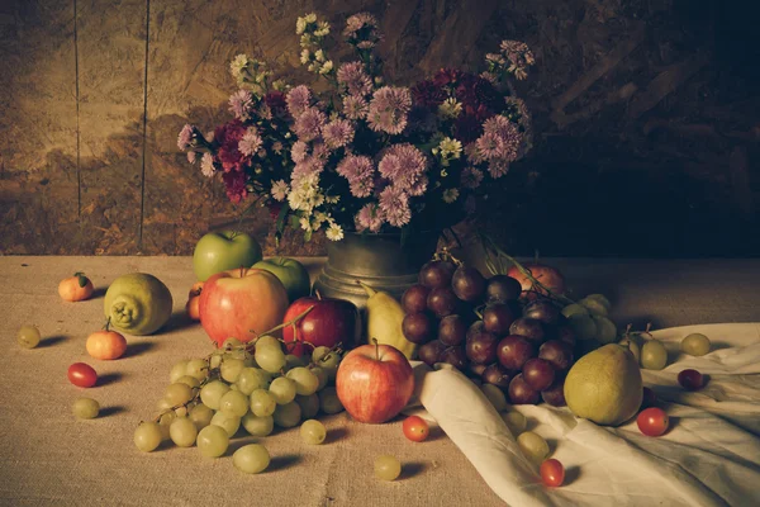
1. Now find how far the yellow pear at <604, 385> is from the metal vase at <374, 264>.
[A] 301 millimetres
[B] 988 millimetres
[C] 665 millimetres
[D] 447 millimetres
[A]
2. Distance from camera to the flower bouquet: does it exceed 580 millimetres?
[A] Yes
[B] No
[A]
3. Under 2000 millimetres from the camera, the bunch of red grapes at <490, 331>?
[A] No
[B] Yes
[B]
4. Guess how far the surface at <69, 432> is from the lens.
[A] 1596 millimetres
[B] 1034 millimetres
[B]
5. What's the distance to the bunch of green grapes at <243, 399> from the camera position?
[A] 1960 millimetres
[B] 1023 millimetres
[B]
